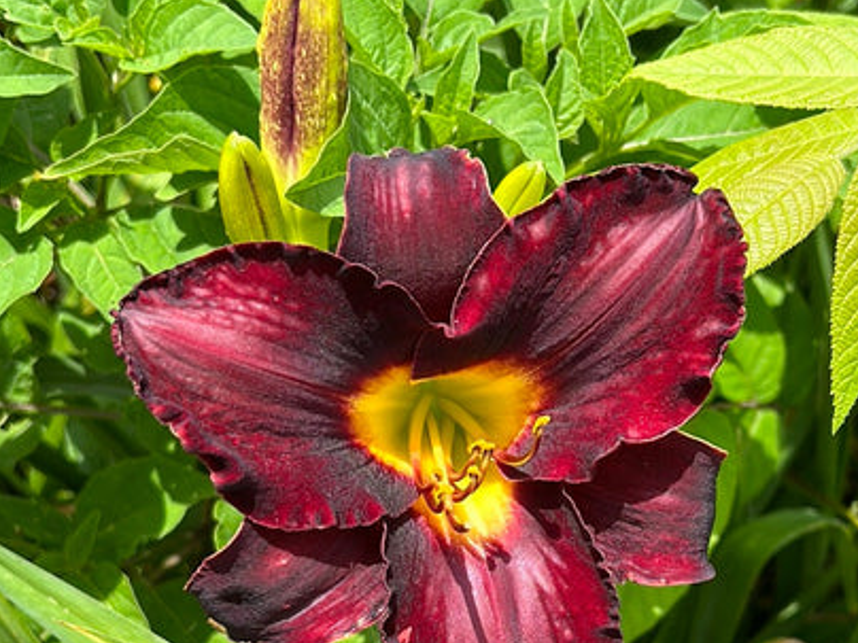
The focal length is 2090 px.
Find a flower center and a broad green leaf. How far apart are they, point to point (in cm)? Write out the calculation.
Flower center: at (451, 438), depth ≈ 47.3 cm
Broad green leaf: at (812, 68), depth ≈ 44.3 cm
Offset in the image plane ≈ 11.0 cm
Depth offset = 47.3 − 44.3 = 3.0 cm
Straight-line distance = √(offset in the image plane² + depth offset²) = √(11.0² + 3.0²) = 11.4 cm
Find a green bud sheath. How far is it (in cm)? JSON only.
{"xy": [300, 64], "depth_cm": 44.9}
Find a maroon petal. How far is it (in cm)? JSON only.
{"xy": [604, 310], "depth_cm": 44.6}
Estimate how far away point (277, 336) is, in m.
0.432
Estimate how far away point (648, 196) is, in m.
0.438
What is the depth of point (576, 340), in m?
0.451
